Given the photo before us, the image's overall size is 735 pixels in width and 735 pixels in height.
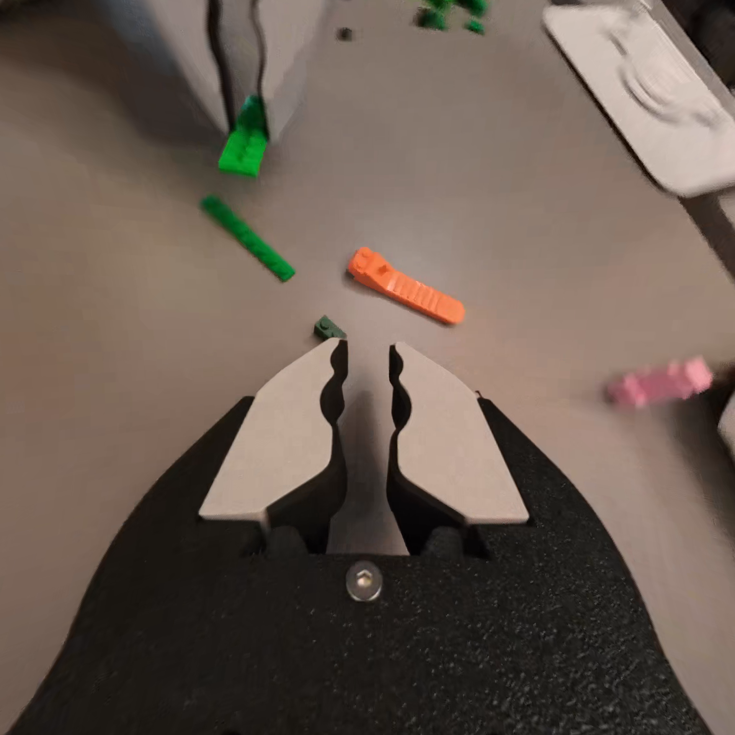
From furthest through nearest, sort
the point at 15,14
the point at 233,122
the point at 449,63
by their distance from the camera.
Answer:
the point at 449,63 → the point at 15,14 → the point at 233,122

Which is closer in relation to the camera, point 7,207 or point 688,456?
point 7,207

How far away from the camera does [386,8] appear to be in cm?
25.4

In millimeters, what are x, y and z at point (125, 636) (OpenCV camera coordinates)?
(-34, 37, 43)

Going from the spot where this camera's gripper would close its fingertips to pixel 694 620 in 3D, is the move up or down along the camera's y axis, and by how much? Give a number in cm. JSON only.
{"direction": "down", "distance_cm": 14.4}

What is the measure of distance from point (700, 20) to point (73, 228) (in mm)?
2749

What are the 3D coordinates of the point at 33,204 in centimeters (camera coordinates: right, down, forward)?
(-16.6, -8.1, 15.3)

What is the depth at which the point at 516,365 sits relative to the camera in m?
0.19

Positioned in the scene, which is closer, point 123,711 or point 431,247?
point 123,711

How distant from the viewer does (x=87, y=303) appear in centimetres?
14.6

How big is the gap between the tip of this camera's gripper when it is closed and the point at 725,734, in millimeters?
257

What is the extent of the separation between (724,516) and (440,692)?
260 mm

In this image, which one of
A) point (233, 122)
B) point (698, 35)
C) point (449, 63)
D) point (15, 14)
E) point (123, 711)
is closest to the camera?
point (123, 711)

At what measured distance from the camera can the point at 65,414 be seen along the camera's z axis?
133mm

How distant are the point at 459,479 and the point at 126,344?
0.519ft

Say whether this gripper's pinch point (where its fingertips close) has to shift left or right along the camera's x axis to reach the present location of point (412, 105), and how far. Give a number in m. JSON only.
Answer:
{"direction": "right", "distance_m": 0.033}

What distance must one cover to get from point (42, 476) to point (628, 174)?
436mm

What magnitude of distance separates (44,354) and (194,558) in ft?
0.47

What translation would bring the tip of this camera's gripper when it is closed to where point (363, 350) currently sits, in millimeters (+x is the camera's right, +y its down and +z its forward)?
(-3, 0, 26)

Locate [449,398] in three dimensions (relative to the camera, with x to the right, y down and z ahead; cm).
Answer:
(2.5, 0.9, 9.4)

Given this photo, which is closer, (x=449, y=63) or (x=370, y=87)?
(x=370, y=87)

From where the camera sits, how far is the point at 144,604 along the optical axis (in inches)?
1.95

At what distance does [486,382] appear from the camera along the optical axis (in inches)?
7.08

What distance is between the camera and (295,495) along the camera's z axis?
66 millimetres

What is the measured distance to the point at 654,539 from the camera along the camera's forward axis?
0.568ft

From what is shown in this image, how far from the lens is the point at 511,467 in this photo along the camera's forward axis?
0.07m

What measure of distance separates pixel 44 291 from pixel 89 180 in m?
0.07
